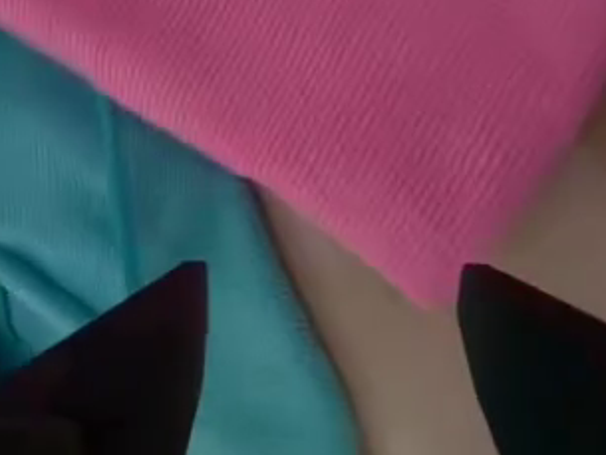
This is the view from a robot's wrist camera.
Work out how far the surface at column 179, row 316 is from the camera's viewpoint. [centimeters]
8.4

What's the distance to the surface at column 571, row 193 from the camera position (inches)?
5.5

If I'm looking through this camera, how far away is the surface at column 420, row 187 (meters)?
0.130

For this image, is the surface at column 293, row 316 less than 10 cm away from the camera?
no

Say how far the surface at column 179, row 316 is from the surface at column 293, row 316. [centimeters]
10.0

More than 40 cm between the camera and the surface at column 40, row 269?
no

